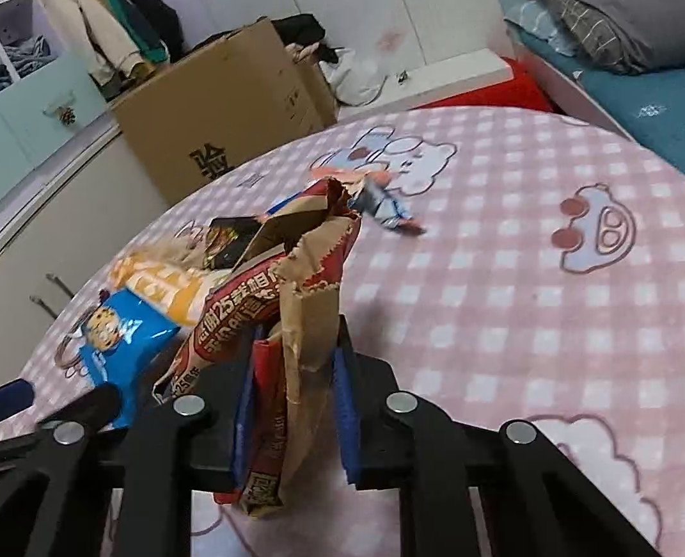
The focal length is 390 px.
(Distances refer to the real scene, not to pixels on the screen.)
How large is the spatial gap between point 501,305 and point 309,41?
1.366 meters

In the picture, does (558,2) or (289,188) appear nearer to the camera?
(289,188)

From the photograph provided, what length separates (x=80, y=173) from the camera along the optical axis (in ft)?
2.691

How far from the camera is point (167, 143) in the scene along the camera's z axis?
0.961 metres

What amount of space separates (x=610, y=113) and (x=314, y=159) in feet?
2.558

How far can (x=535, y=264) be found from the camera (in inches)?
7.19

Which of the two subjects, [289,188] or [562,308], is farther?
[289,188]

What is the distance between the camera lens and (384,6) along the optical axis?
4.093ft

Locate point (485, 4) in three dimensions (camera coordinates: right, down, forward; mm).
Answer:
(597, -1026, 1192)

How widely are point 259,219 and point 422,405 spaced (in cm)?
22.1

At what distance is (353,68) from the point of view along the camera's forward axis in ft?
4.136

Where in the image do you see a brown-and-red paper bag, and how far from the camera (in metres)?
[292,283], 0.105 metres

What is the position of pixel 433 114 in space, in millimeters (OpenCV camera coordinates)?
(88, -148, 338)

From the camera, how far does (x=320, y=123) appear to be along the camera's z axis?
120.3 cm

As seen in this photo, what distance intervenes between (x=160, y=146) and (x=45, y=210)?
1.261 feet

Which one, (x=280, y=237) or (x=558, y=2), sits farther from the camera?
(x=558, y=2)

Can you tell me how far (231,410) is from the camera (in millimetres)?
82

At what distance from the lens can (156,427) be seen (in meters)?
0.069
